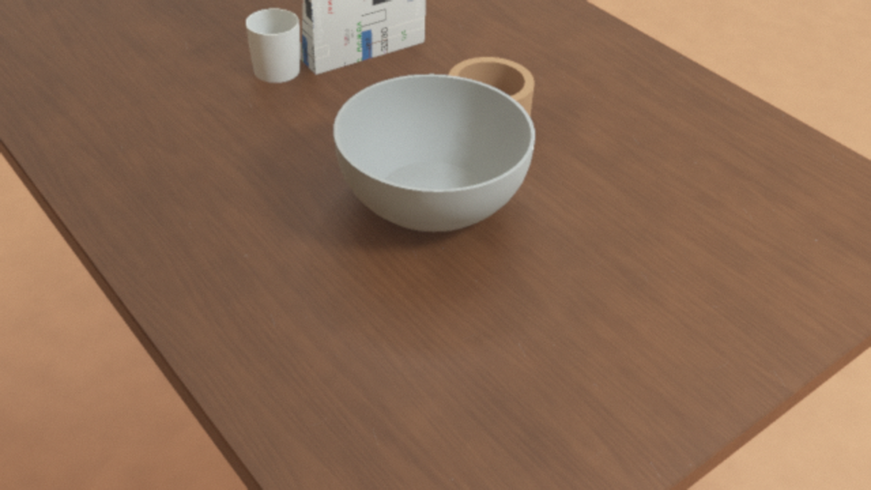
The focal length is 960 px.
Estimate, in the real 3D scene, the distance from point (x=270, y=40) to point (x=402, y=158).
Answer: about 22.3 cm
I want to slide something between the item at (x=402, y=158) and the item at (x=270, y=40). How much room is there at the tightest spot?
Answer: about 17.4 cm
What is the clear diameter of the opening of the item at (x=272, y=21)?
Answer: about 5.8 cm
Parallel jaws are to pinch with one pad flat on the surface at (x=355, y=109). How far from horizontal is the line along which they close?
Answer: about 5°
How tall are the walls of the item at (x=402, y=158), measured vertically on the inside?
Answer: about 8.2 cm
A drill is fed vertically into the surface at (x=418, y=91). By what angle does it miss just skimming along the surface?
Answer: about 6°
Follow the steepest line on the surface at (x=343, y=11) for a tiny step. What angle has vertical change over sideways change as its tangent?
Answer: about 90°
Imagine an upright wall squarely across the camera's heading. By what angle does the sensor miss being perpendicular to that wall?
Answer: about 48°
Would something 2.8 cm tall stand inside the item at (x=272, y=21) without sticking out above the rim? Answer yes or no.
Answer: yes
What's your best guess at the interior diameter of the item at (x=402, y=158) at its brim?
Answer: about 18.8 cm
